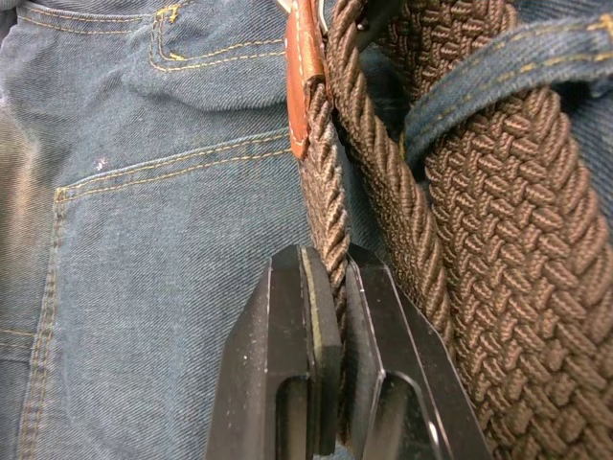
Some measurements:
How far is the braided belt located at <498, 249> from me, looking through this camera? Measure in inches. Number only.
3.1

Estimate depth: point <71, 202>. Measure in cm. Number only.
19.5

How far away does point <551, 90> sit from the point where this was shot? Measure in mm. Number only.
82

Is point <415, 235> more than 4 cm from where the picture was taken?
Yep.

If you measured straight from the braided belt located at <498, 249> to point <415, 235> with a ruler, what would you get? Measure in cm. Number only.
1.7

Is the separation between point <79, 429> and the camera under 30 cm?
Yep.

